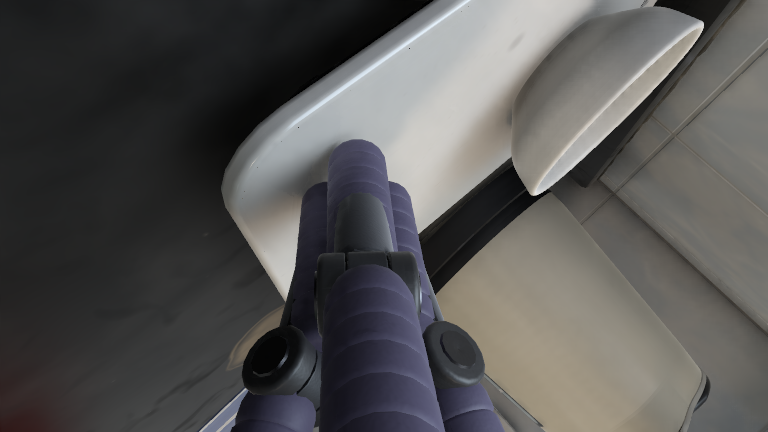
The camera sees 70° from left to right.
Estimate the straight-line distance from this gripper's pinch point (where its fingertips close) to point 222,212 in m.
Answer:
0.048

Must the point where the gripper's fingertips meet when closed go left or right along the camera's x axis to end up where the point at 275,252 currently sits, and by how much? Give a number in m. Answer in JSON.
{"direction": "left", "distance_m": 0.025}

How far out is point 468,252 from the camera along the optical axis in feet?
1.344

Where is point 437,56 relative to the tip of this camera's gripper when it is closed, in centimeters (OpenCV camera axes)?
(1.9, -3.8, 0.3)

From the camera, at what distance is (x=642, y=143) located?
51.2 cm

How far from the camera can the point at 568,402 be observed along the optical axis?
15.71 inches

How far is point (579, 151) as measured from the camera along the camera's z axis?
0.250 meters

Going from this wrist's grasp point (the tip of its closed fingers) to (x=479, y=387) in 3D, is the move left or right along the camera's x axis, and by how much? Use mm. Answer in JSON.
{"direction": "right", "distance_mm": 24}

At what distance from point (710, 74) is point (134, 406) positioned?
38.4cm

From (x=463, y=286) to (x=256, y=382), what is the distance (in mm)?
327

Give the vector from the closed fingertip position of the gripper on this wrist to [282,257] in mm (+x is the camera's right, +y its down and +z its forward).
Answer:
(-24, 13, 33)

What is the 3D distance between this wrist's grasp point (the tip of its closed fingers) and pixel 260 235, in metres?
0.028

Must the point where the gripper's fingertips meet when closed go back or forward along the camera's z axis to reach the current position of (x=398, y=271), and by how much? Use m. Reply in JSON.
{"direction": "back", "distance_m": 0.045}

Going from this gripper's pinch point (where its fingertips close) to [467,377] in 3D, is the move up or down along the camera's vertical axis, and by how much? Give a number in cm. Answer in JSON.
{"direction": "down", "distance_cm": 3.0}

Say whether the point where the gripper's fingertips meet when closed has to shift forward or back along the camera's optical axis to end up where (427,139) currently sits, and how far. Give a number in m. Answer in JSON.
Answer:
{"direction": "forward", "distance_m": 0.045}

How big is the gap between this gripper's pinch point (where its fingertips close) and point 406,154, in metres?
0.048

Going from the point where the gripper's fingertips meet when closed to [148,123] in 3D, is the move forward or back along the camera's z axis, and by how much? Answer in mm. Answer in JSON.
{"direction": "back", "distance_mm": 23}

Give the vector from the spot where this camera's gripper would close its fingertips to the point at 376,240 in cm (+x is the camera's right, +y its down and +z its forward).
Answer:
(0.5, 0.5, -3.5)

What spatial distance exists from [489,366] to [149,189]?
0.356 meters

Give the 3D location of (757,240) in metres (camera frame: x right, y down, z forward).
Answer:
(0.322, 0.021, 0.476)
